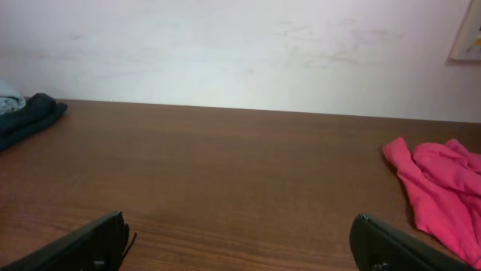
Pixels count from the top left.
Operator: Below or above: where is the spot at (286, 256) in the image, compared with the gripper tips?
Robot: Below.
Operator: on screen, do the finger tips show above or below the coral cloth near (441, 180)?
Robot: Below.
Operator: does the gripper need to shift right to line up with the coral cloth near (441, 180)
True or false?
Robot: True.
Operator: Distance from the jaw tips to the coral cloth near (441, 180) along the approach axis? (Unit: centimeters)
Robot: 22.5 cm.
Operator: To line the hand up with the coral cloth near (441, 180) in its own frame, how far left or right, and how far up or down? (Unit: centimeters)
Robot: 29.6 cm right / 13.6 cm down.
